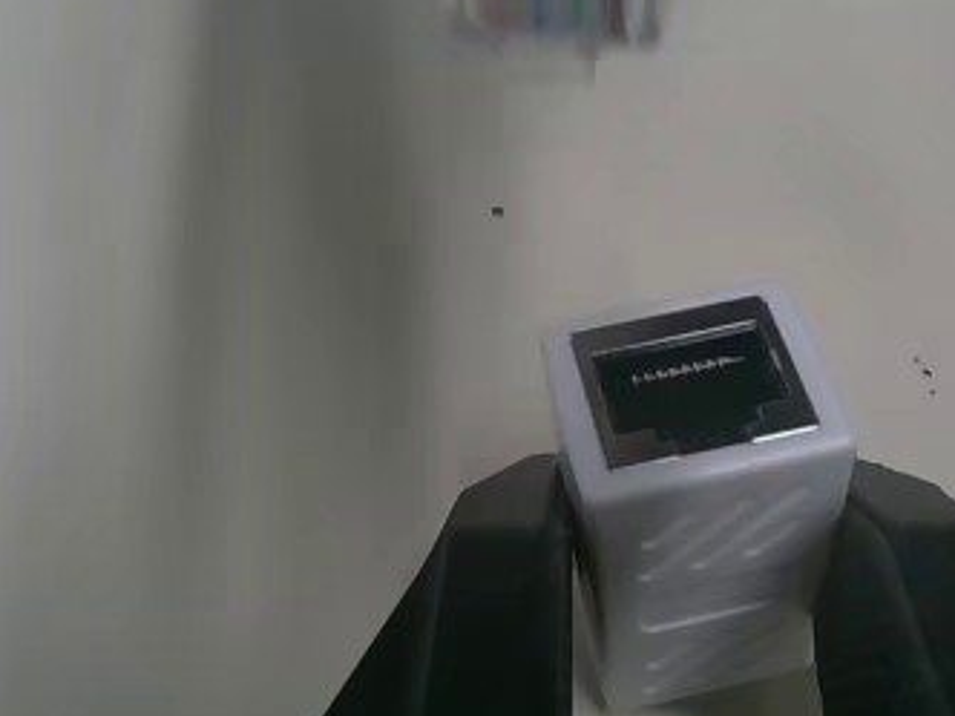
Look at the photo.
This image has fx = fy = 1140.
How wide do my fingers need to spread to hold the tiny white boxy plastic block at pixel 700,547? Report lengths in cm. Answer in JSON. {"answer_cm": 2.0}
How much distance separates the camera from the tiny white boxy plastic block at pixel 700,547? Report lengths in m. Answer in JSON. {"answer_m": 0.087}
